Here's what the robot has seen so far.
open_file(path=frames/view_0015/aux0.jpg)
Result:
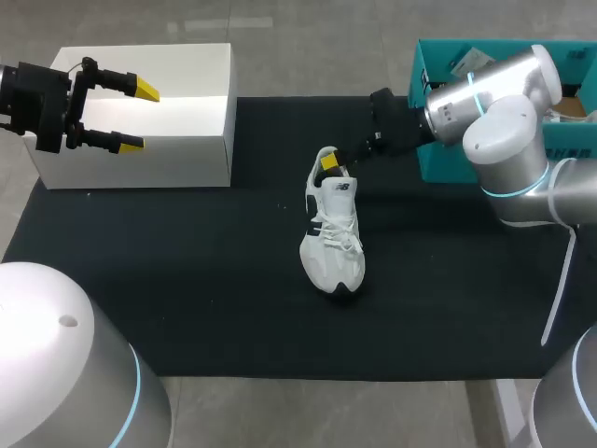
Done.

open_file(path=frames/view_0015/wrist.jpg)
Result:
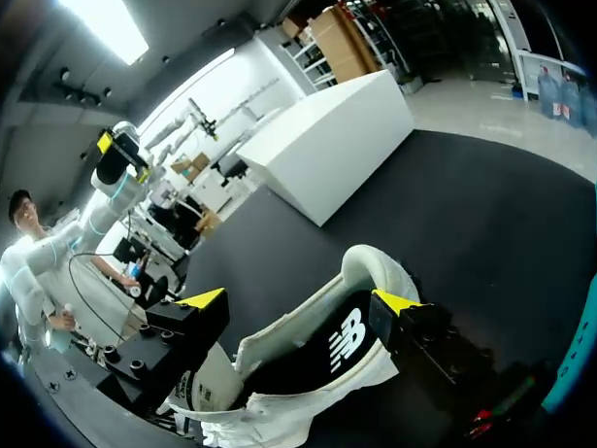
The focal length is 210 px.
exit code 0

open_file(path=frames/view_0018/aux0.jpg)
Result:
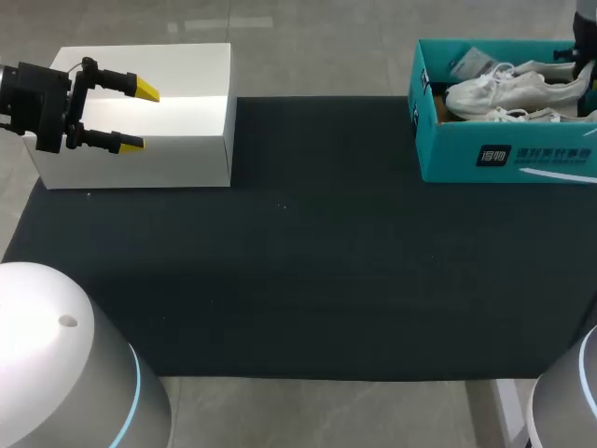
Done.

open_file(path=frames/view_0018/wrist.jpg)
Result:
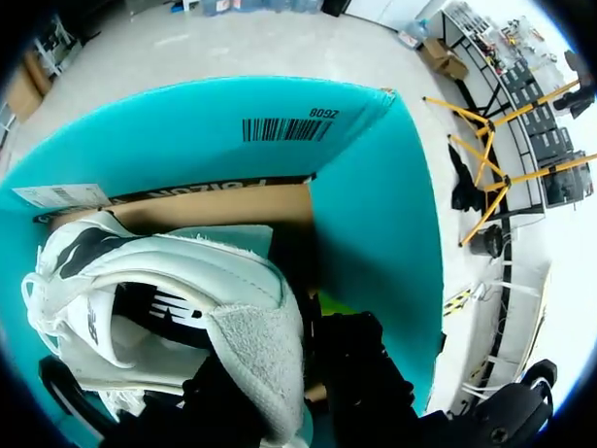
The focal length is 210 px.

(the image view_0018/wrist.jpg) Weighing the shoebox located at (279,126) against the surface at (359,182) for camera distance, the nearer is the shoebox located at (279,126).
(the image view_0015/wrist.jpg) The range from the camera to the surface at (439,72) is 2.2 meters.
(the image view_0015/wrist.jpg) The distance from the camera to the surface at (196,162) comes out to 3.7 meters.
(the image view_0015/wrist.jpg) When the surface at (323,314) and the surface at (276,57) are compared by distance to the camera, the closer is the surface at (323,314).
